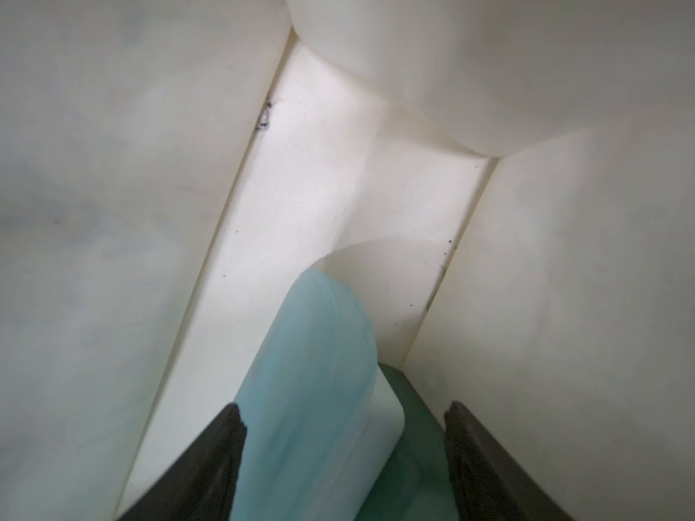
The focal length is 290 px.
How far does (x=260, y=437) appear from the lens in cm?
13.1

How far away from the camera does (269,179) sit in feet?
0.452

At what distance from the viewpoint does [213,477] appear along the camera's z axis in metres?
0.075

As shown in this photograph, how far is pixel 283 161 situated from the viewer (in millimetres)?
136

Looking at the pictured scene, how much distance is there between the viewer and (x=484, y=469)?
0.071m

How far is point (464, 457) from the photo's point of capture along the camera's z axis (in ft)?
0.267

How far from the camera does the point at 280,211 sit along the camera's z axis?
146mm

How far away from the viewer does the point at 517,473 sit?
6.7cm
